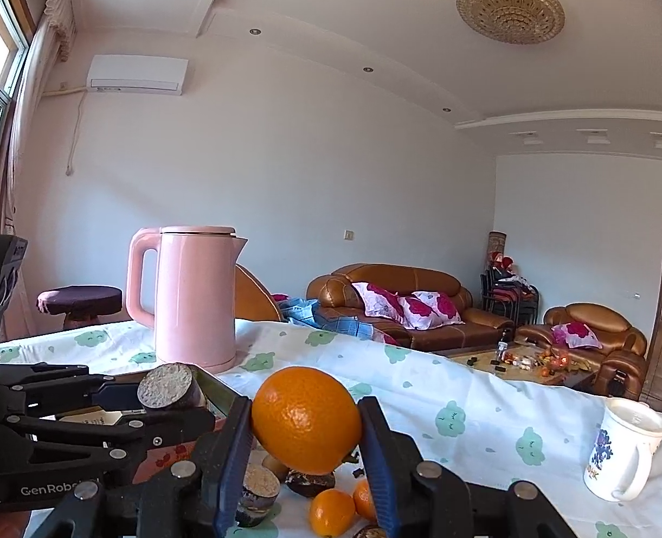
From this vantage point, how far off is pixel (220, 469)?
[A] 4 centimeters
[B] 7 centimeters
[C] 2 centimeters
B
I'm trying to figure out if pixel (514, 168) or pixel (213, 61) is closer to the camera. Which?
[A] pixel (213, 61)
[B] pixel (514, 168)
A
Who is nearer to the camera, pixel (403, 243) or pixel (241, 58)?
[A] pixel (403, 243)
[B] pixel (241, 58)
B
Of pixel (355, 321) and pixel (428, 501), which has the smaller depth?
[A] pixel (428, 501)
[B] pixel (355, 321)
A
